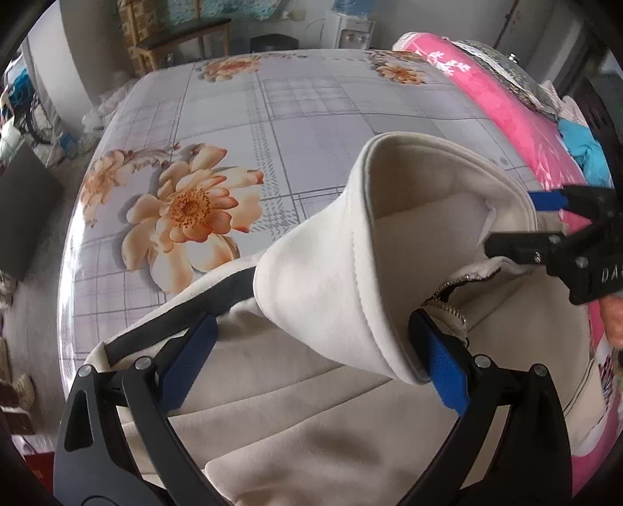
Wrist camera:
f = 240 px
camera range to the spot at pixel [226, 436]: 0.09 metres
closest to lens, the spot at pixel [222, 433] or the spot at pixel [120, 208]: The spot at pixel [222, 433]
farther from camera (the spot at pixel [291, 426] vs the spot at pixel [454, 363]): The spot at pixel [291, 426]
depth gap the spot at pixel [495, 141] vs the spot at pixel [306, 299]: 0.15 metres
real distance the spot at pixel [495, 141] to the spot at pixel [454, 363]: 0.34 metres
the spot at pixel [306, 299]–the spot at pixel [226, 436] distance: 0.09 metres
